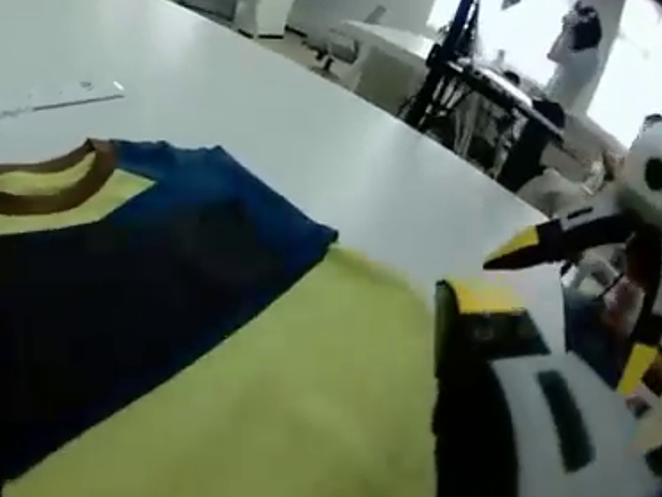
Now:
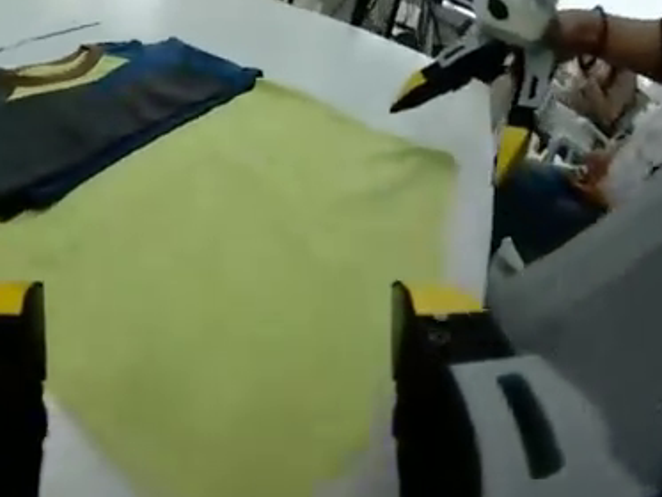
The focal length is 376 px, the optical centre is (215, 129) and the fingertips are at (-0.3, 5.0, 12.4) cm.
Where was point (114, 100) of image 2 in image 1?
[122, 267]
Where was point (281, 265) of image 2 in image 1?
out of view
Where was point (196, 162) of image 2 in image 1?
[234, 401]
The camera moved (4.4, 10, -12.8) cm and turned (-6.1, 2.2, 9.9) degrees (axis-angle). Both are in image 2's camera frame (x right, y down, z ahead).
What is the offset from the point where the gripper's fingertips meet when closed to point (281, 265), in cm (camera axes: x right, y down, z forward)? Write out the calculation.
Same point in image 1: out of view, so can't triangulate
Estimated depth ≈ 21.6 cm
Right of the camera ≈ 4.0 cm
Down from the camera ≈ 8.2 cm
Offset = (right, down, depth) − fingertips = (4.0, 8.2, 21.6) − (-0.3, 5.0, 12.4) = (4.3, 3.2, 9.2) cm
Would closing now pinch that exact spot? no
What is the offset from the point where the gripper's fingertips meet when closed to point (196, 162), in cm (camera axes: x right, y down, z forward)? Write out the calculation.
Same point in image 1: (234, 401)
Lens distortion: too large to triangulate
Estimated depth ≈ 28.9 cm
Right of the camera = (x − centre x) × depth / focal length = (196 − 215) × 28.9 / 376 = -1.5 cm
Down from the camera = (y − centre y) × depth / focal length = (162 − 129) × 28.9 / 376 = 2.5 cm
Offset = (right, down, depth) − fingertips = (-1.5, 2.5, 28.9) − (-0.3, 5.0, 12.4) = (-1.2, -2.5, 16.5) cm
Would closing now pinch that exact spot? no
